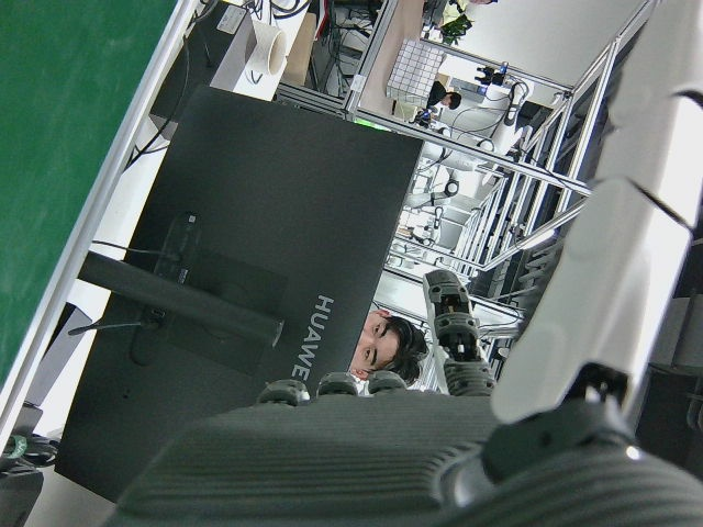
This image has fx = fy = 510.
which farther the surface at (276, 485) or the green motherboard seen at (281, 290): not in view
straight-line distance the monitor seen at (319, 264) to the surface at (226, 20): 18.0 inches
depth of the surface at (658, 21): 3.4 inches
